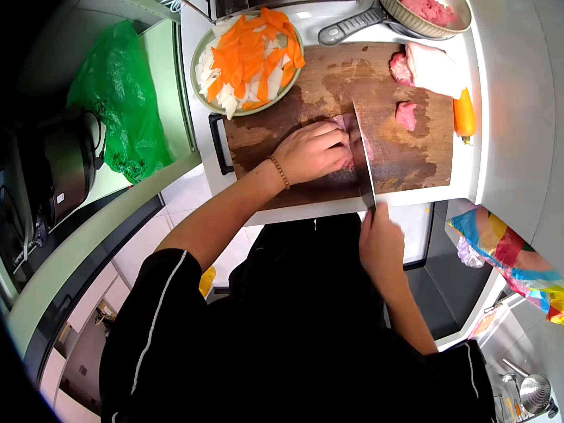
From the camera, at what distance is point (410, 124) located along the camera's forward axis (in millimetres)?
321

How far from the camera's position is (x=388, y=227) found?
31.2cm

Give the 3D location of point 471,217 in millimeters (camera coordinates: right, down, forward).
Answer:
(482, 15, 403)

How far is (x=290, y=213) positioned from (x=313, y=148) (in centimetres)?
22.2

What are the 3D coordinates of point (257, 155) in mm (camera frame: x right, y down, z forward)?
(-48, -103, 392)

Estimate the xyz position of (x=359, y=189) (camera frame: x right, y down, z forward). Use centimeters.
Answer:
(14.8, -4.3, 40.1)

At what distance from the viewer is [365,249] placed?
0.323 metres

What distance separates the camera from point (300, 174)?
341 millimetres

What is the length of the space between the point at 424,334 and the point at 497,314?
0.989 meters

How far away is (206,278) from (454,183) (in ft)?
5.313

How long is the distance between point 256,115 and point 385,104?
22.9 cm

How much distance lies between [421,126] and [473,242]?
31.4 centimetres

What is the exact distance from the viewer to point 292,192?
41.6 cm

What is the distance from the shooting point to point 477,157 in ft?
1.059

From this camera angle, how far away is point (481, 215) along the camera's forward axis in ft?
1.206

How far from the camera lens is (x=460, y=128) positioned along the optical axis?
0.973 feet

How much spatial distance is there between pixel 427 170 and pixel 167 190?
5.210 ft

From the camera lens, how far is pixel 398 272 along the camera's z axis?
30.1 centimetres

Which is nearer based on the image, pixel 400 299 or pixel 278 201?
pixel 400 299
